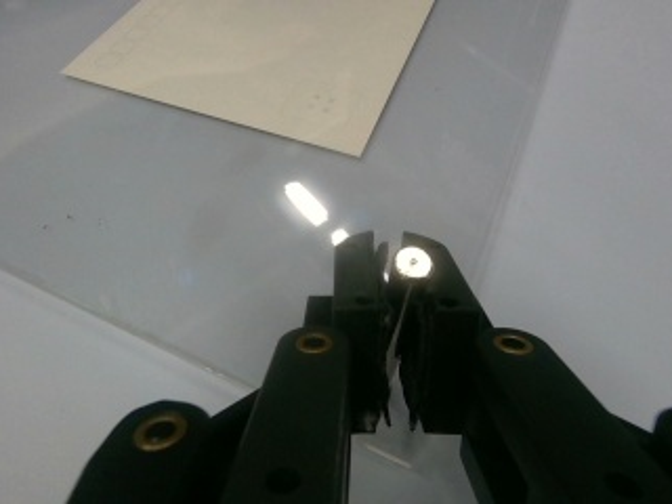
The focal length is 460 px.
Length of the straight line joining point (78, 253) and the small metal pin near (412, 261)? ~0.116m
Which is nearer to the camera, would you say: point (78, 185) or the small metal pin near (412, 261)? That's the small metal pin near (412, 261).
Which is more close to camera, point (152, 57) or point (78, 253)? Point (78, 253) is closer to the camera.
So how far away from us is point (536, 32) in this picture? Estimated at 0.216m.
